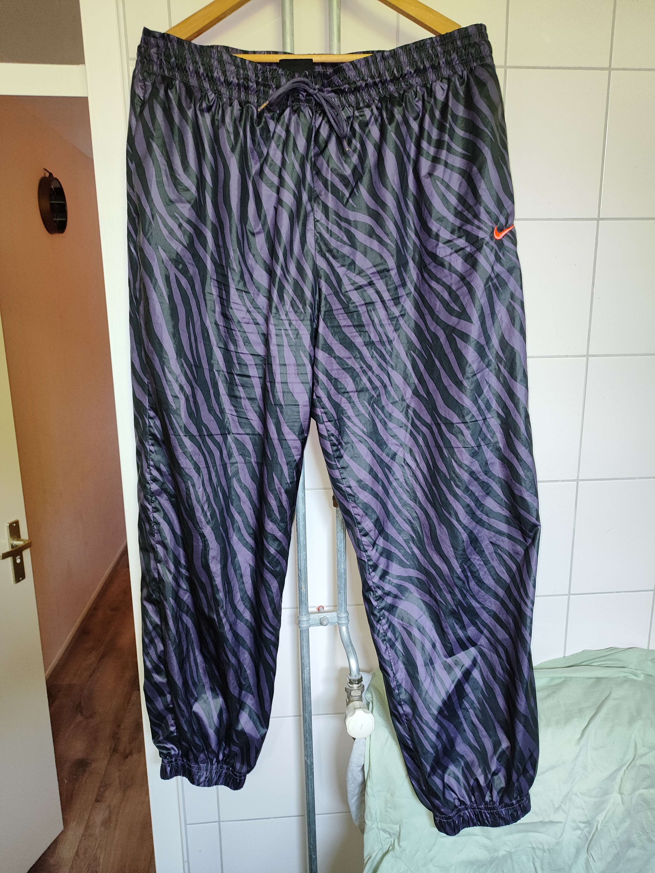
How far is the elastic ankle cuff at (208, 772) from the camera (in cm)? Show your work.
Opposite edges: (160, 769), (245, 777)
True size ≈ 13.6 cm
Apparent size = √((245 - 160)² + (777 - 769)²) = 85 px
Focal length ≈ 600 px
Distance from the camera = focal length · true size / apparent size = 600 · 13.6 / 85 = 96.0 cm
